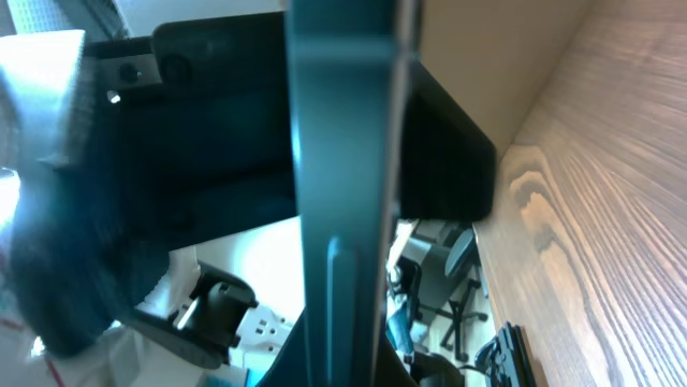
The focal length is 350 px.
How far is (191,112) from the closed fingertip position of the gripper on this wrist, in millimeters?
75

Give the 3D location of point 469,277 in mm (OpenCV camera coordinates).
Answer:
(1007, 663, 2698)

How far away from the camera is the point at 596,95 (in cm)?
51.2

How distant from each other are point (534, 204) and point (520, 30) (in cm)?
33.6

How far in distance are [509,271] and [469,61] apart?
416 millimetres

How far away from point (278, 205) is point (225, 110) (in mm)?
36

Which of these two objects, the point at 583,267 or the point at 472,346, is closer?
the point at 583,267

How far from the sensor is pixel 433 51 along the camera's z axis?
27.76 inches

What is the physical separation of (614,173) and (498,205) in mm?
308

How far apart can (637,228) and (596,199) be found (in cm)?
8.4

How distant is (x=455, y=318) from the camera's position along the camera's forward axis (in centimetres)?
256.7

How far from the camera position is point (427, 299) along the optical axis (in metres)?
2.799

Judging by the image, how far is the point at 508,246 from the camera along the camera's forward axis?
2.032 feet

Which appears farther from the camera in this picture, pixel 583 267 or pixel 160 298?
pixel 583 267

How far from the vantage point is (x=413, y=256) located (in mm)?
2813

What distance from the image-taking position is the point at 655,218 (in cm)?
34.1

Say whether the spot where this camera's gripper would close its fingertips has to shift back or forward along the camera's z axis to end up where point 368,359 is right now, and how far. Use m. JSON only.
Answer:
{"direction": "back", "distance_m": 0.034}

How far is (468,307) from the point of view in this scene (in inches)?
99.90

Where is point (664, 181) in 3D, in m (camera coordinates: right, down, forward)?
(0.325, -0.011, 0.345)

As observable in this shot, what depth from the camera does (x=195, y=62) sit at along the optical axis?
0.327ft

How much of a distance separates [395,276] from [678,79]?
224.0 centimetres

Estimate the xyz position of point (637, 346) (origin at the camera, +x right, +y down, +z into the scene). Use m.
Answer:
(0.270, 0.140, 0.314)

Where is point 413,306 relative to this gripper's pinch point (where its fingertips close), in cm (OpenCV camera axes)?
(50.6, 75.0, 229.2)

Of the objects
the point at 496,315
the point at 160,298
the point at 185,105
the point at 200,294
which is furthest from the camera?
the point at 496,315

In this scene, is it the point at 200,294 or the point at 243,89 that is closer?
the point at 243,89

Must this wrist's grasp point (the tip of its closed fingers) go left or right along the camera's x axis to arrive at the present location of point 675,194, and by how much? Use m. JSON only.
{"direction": "right", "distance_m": 0.320}

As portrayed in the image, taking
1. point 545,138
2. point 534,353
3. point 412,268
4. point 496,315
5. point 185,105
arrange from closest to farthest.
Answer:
point 185,105 < point 534,353 < point 496,315 < point 545,138 < point 412,268
